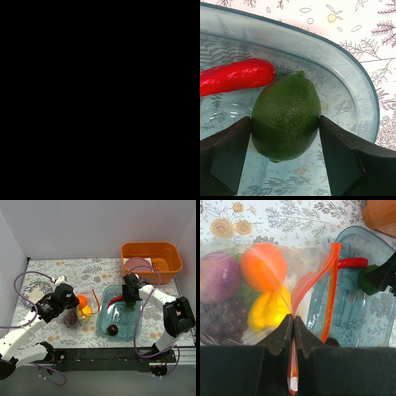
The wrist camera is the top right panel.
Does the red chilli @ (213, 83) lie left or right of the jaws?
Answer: I'm going with left.
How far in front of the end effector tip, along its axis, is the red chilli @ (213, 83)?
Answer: The red chilli @ (213, 83) is 25 millimeters ahead.
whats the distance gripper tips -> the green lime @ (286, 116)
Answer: It's 24 millimeters.
